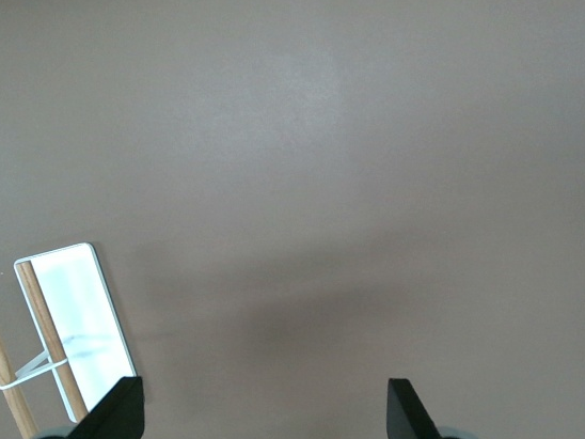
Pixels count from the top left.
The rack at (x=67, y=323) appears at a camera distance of 55 cm.
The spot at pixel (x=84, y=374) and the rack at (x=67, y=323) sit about 8 cm from each other.
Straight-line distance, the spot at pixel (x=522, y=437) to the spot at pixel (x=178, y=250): 55 cm.
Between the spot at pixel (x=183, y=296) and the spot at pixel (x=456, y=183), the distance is 39 cm.
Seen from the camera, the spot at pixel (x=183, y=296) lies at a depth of 55 cm.
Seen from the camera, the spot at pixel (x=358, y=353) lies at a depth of 56 cm.
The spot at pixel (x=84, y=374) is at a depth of 56 cm.
